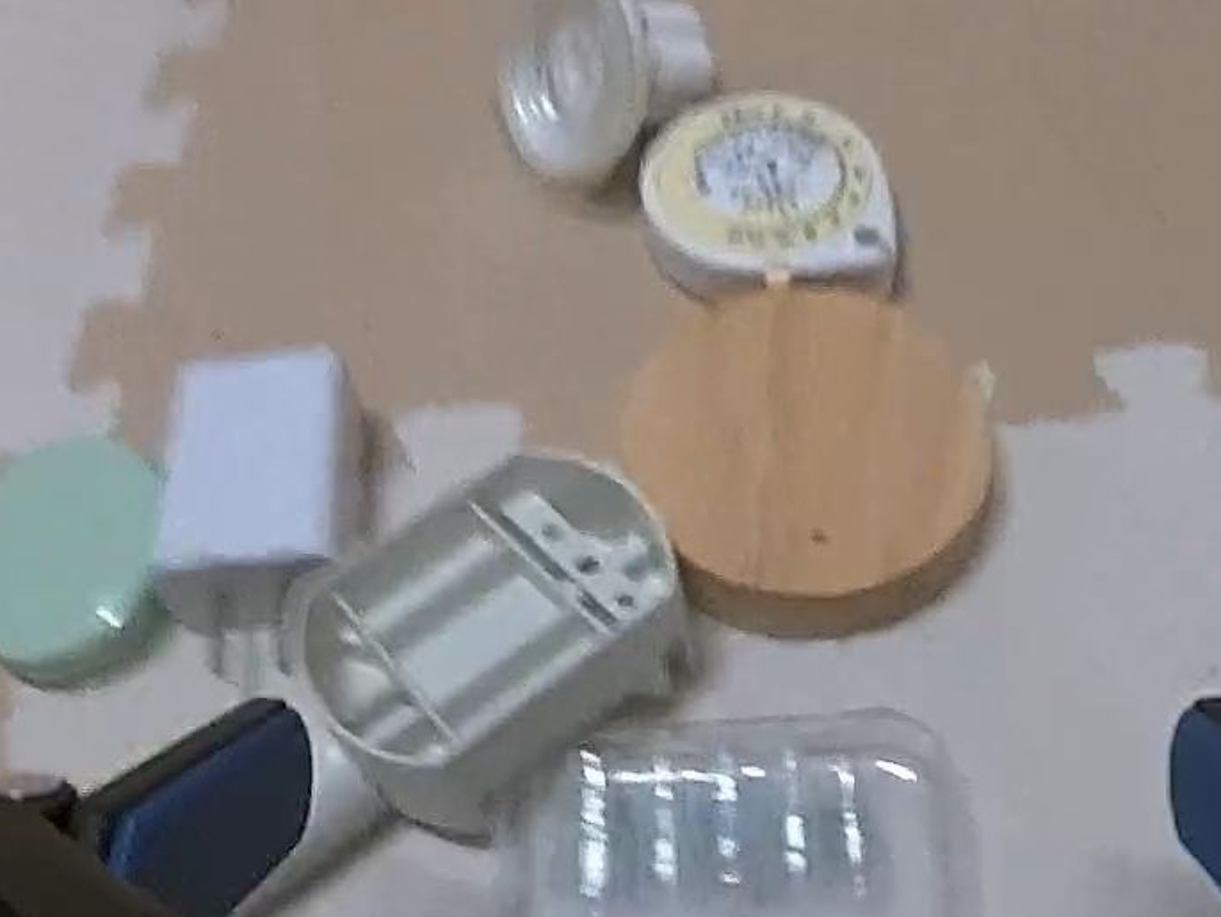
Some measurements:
As a shutter curtain closes across the frame starting from the right, which is hidden last, the white block located at [255, 472] or the wooden disc? Answer: the white block
Is the mint round lid neither right of the centre nor in the exact middle of the photo? Answer: yes
Splitting the image with a vertical line between the wooden disc and the mint round lid, is the mint round lid in the right or left part? Answer: left
To move the white block located at [255, 472] toward the frame edge it is already nearest, should the wrist yaw left or right? Answer: right
